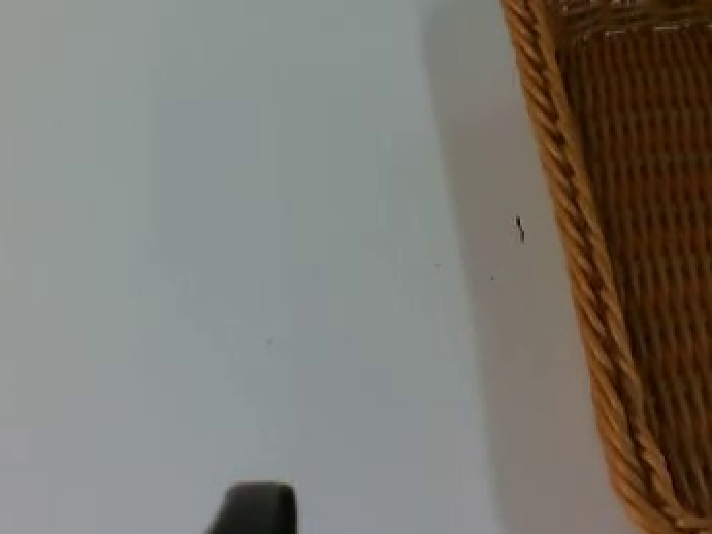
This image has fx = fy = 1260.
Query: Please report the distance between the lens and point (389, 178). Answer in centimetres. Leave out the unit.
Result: 51.1
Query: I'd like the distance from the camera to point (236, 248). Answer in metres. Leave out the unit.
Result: 0.488
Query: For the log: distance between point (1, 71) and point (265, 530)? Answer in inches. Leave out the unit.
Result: 17.6
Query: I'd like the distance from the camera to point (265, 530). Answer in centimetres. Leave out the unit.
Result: 13.6
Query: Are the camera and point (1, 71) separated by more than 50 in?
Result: No
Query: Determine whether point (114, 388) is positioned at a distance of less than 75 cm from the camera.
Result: Yes
